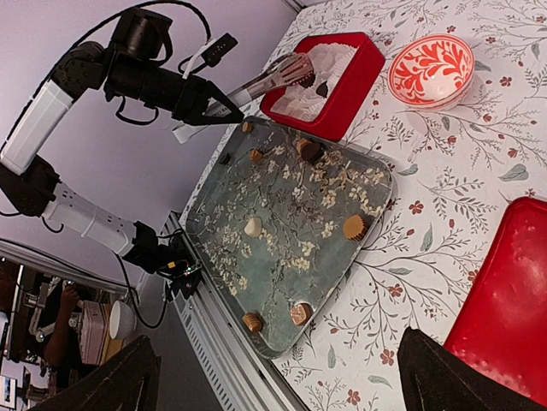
(1) Judging by the photo, are the gripper fingertips left of the tray at <295, 265> or right of it?
Solution: left
(2) Is the red box at <329, 126> situated to the left of the gripper? Yes or no?
Solution: no
(3) To get to the tray at <295, 265>, does the red box at <329, 126> need to travel up or down in the frame?
Solution: down
